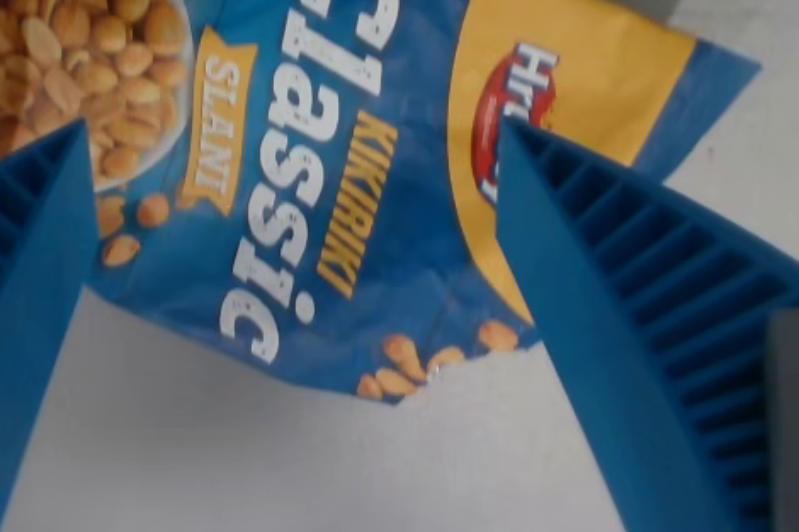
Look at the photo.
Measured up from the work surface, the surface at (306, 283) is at 0.022 meters.
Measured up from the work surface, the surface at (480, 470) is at 0.000 meters.
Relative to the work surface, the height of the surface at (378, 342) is 0.030 meters.
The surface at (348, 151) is 0.020 meters above the work surface.
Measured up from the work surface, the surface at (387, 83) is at 0.021 meters.
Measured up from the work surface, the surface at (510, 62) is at 0.028 meters.
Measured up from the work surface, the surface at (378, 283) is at 0.028 meters.
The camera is 0.277 meters above the work surface.
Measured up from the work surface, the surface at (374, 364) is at 0.030 meters.
